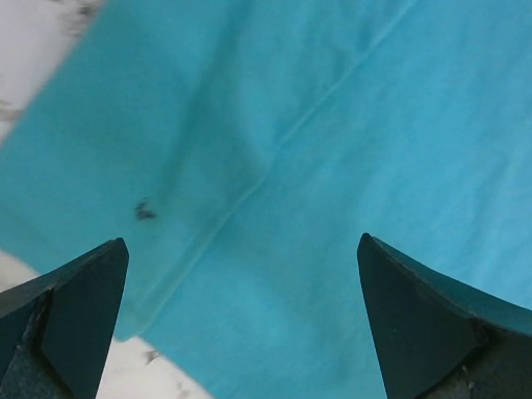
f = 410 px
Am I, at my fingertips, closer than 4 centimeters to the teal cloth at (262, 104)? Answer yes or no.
No
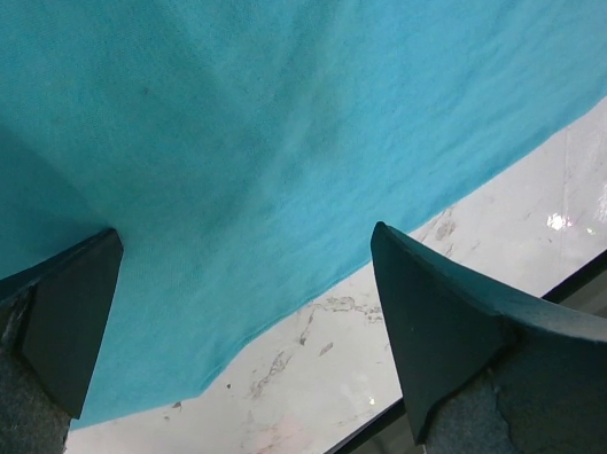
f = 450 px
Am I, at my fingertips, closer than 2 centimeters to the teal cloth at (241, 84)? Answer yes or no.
No
